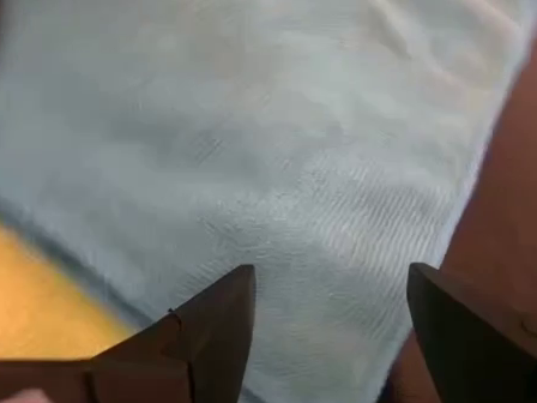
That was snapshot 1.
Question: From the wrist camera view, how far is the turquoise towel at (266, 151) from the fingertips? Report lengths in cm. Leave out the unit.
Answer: 5

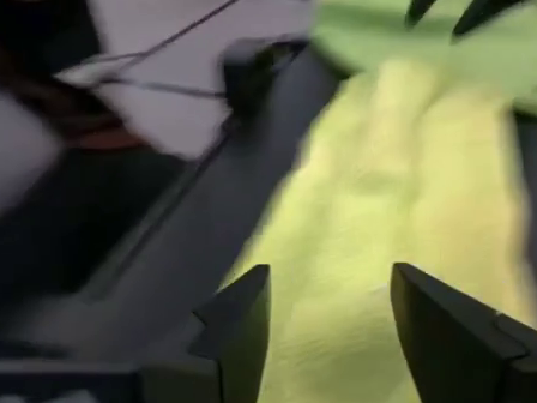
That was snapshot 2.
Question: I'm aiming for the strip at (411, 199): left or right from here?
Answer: right

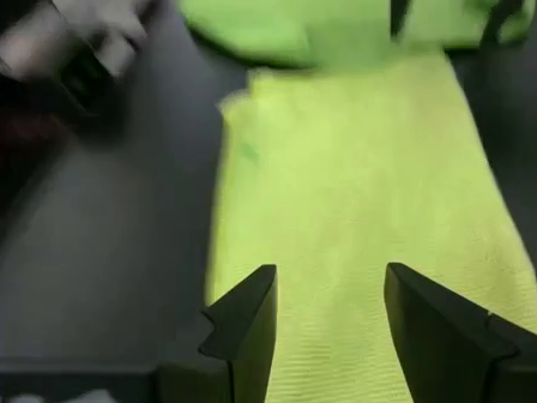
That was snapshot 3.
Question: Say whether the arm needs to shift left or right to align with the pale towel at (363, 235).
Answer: right

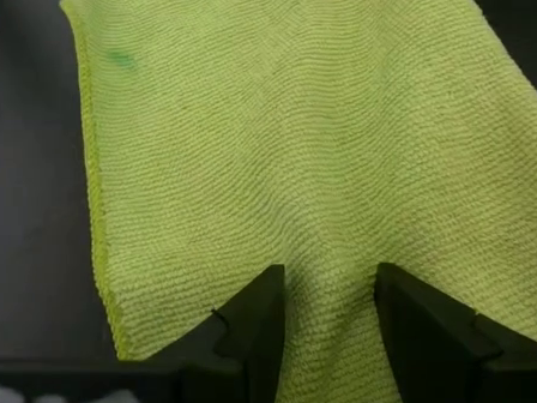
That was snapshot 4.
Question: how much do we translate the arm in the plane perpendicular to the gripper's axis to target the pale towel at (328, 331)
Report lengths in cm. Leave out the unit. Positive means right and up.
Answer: (+0, -1)

